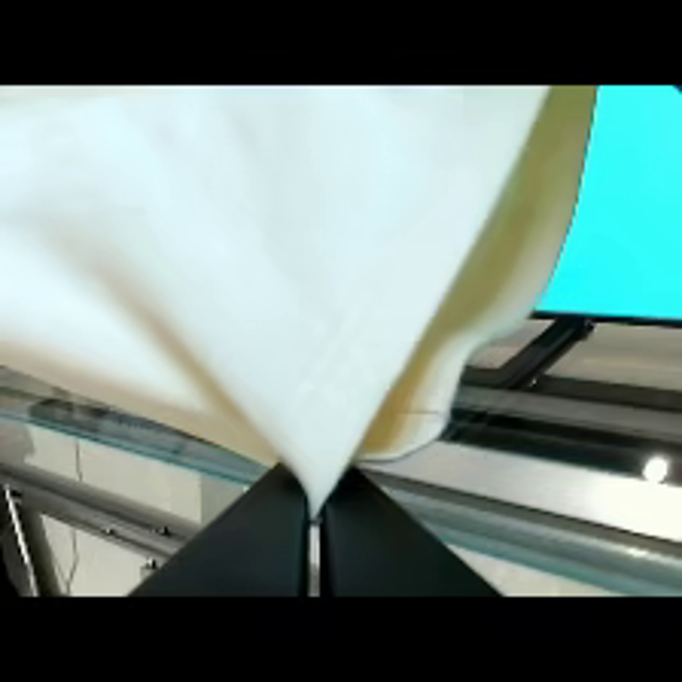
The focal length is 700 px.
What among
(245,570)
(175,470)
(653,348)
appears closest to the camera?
(245,570)

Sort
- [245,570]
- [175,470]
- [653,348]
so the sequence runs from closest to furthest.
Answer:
[245,570] < [653,348] < [175,470]

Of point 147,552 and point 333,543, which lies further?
point 147,552

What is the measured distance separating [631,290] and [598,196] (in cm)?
3.7

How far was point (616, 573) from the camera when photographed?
0.999 ft

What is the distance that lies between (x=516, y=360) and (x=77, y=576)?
423mm

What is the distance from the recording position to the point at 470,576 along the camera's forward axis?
0.103 m

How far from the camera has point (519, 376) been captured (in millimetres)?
305

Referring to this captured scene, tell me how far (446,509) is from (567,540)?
0.059m

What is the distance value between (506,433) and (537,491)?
30 mm

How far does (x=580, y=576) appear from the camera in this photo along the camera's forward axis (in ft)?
1.029

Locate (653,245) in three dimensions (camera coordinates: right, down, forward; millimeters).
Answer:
(128, -48, 252)

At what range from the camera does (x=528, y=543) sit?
0.326 meters

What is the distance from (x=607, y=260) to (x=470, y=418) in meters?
0.095

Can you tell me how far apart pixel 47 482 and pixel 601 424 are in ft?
1.385

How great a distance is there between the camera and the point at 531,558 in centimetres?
32.7

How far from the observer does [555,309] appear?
0.280 meters

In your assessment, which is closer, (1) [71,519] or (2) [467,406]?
(2) [467,406]

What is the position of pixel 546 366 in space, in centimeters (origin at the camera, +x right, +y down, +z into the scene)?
(10.6, -0.5, 29.6)

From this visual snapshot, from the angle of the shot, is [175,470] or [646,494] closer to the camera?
[646,494]

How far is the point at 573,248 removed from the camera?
0.268 m

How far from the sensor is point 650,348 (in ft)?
0.884

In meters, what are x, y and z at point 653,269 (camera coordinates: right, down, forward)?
(0.130, -0.039, 0.255)
